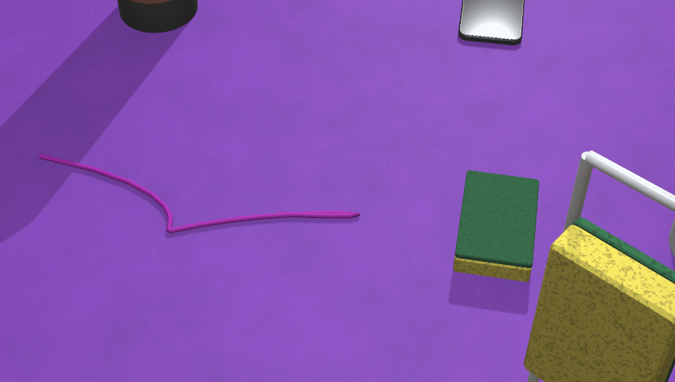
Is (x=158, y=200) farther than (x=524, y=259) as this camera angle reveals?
Yes

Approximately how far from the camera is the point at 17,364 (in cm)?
90.5

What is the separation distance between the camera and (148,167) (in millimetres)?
1059

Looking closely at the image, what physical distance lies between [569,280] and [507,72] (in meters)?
0.638

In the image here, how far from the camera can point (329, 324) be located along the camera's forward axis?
3.061 ft

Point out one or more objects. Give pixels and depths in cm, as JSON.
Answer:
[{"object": "sponge", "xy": [497, 226], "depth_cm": 97.3}]

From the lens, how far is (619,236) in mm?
1000

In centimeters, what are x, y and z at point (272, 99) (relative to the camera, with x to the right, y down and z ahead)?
(-6.7, -9.4, 112.4)

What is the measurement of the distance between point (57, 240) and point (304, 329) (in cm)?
24.8

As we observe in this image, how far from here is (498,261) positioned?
94.8 cm

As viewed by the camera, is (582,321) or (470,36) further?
(470,36)

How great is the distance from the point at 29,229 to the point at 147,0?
0.983ft

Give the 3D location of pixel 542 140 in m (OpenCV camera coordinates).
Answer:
(0.205, -0.050, 1.085)

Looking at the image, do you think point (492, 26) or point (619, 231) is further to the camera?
point (492, 26)

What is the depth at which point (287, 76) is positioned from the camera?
115.0cm

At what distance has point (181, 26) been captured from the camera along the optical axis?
120.5 centimetres

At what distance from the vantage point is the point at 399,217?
1.015 meters

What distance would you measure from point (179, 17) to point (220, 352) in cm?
43.8
